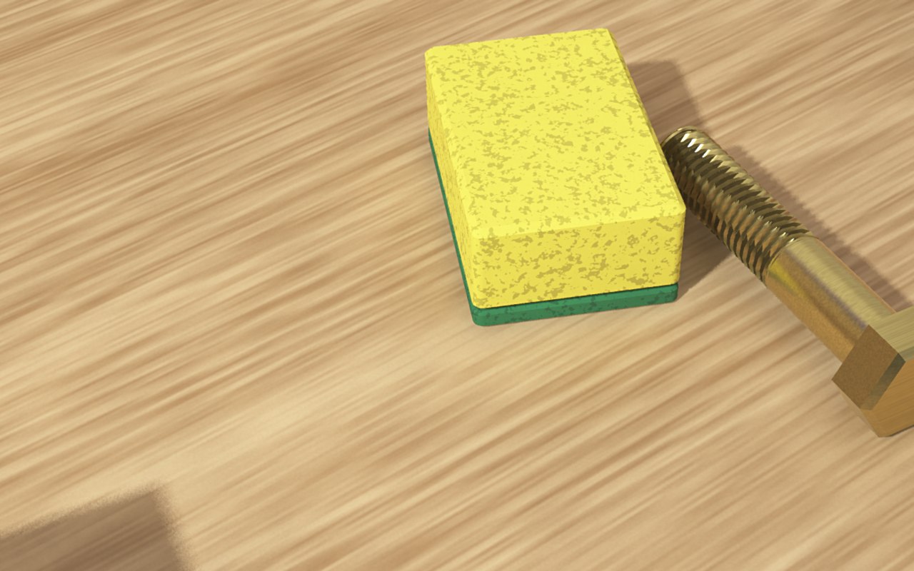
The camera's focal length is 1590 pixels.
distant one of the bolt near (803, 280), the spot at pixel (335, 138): The spot at pixel (335, 138).
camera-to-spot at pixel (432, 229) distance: 48.0 cm.
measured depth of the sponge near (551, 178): 44.0 cm.
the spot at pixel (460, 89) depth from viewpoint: 47.2 cm.
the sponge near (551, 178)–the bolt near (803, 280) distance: 7.4 cm.
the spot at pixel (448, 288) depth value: 46.1 cm.
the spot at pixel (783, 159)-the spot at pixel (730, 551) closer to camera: The spot at pixel (730, 551).
